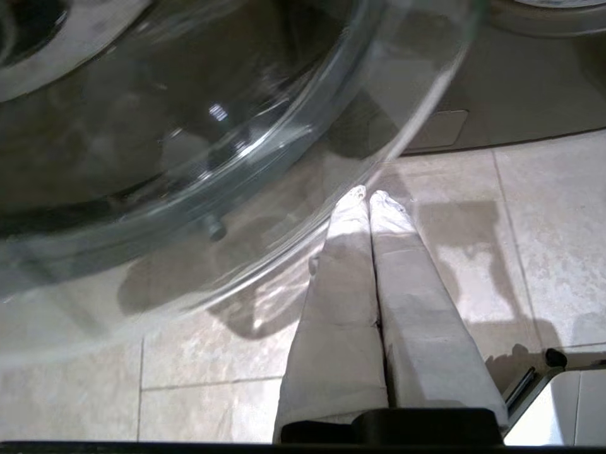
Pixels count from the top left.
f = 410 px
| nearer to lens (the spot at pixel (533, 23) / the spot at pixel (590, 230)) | spot at pixel (533, 23) |
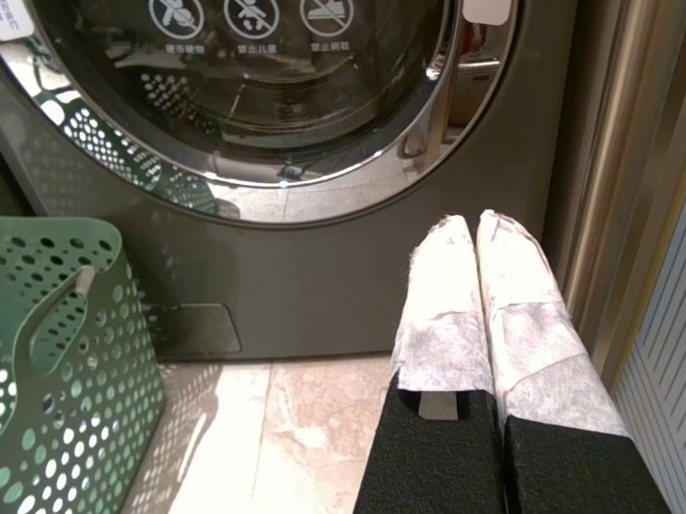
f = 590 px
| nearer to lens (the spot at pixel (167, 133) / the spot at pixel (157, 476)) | spot at pixel (167, 133) |
